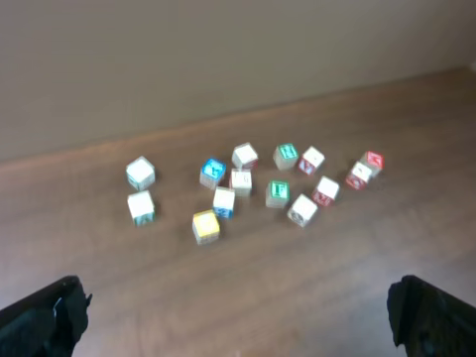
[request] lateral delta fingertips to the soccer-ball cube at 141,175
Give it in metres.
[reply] Compared with the fingertips, the soccer-ball cube at 141,175 sits off to the side by 0.15 m left.
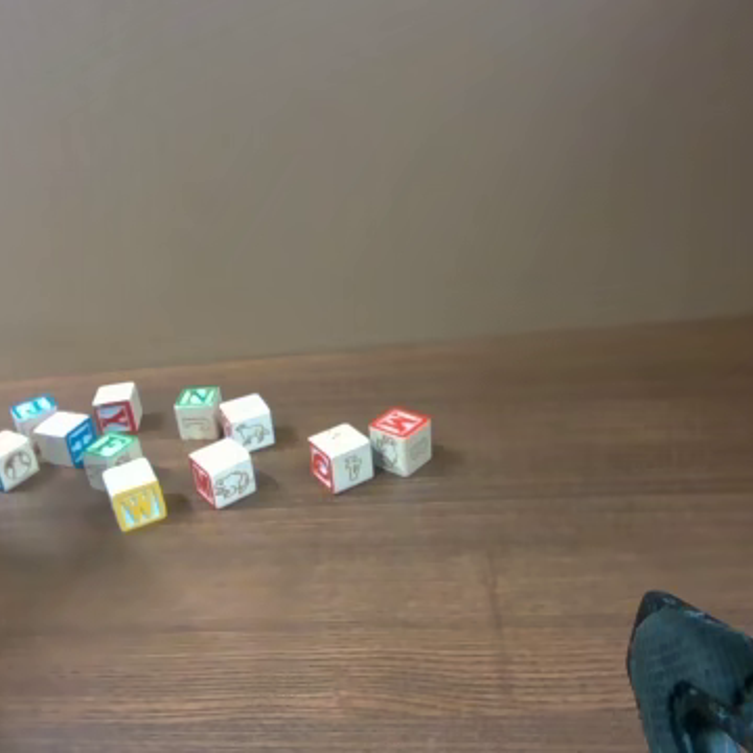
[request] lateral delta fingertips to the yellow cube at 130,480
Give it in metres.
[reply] Compared with the fingertips, the yellow cube at 130,480 sits off to the side by 0.11 m left.
